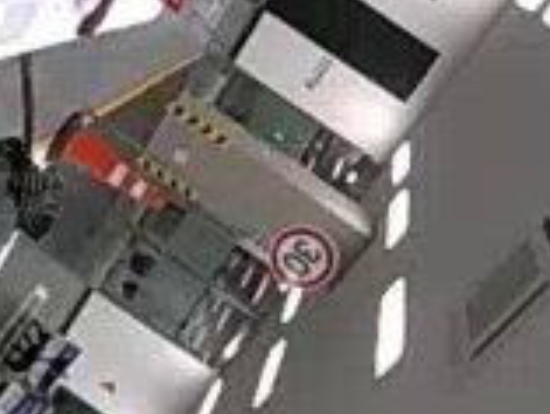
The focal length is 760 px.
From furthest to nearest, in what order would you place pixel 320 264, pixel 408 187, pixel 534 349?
pixel 408 187 > pixel 320 264 > pixel 534 349

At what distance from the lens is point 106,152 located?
4875mm

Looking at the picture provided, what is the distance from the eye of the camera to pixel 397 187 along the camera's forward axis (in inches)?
332.30

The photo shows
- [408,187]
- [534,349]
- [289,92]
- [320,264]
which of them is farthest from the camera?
[289,92]

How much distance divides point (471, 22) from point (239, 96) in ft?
8.540

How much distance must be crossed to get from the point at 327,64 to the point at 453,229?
11.674 ft

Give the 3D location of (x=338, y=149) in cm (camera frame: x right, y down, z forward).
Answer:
(69.3, -65.9, 900.7)

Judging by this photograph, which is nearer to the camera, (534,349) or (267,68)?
(534,349)

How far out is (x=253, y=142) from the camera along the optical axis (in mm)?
8143

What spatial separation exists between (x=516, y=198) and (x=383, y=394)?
1.497 metres

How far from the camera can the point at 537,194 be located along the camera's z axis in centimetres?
479.5

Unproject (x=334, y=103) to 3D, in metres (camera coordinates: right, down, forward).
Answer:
(0.643, -1.169, 8.900)

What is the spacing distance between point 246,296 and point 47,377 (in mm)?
2788

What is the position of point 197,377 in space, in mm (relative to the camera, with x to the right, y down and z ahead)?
(-1017, 2228, 9805)

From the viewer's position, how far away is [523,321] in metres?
3.892

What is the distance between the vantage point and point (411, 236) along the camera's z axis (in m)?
6.649

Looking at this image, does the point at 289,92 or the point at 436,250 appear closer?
the point at 436,250

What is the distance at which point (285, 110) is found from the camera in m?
8.906

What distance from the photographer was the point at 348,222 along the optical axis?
318.96 inches

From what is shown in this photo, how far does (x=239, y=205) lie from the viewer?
8140 mm

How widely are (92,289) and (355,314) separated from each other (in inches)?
165.66

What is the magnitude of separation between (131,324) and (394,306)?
4778mm
